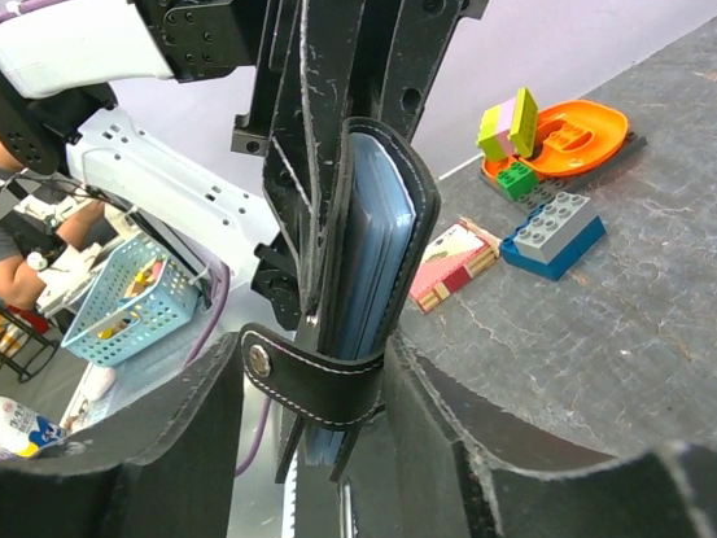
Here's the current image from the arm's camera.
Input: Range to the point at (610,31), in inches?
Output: about 28.3 in
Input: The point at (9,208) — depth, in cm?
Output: about 75.3 cm
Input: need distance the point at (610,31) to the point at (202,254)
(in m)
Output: about 0.631 m
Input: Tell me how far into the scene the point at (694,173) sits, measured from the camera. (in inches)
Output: about 19.3 in
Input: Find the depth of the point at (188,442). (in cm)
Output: about 7.6 cm
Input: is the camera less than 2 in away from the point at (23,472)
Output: yes
